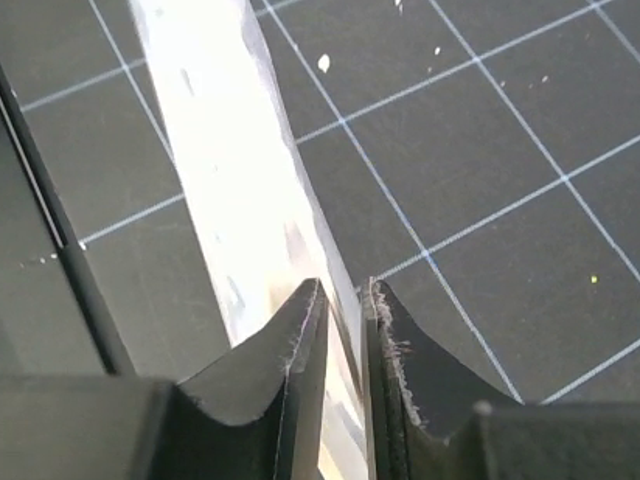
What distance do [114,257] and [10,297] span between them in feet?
0.196

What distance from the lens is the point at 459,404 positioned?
0.077 m

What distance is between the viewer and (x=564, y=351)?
1.141 ft

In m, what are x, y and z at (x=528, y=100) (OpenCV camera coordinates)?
(0.143, -0.095, 0.404)

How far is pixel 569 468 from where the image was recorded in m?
0.035

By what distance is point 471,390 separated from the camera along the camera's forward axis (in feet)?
0.272

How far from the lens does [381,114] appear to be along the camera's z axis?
1.310ft

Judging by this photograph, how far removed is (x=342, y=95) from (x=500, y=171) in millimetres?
116

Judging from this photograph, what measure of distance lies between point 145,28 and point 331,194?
178 mm

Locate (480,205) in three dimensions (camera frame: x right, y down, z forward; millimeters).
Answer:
(101, -22, 378)

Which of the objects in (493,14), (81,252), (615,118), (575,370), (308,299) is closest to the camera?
(308,299)

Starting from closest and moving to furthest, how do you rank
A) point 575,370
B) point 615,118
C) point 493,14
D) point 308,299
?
point 308,299 < point 575,370 < point 615,118 < point 493,14

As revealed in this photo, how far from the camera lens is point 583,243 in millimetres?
370

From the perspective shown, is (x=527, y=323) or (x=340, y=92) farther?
(x=340, y=92)

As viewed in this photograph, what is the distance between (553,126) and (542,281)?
11.0 cm

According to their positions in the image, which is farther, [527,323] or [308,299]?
[527,323]

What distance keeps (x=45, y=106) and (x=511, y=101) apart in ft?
1.009

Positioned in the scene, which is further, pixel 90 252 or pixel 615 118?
pixel 615 118

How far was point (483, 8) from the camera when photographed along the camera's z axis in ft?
1.409

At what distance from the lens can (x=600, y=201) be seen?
1.245ft

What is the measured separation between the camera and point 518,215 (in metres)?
0.376

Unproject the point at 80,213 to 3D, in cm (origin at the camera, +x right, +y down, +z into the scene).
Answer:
(-14.4, -1.6, 37.4)

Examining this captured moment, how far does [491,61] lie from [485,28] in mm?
28
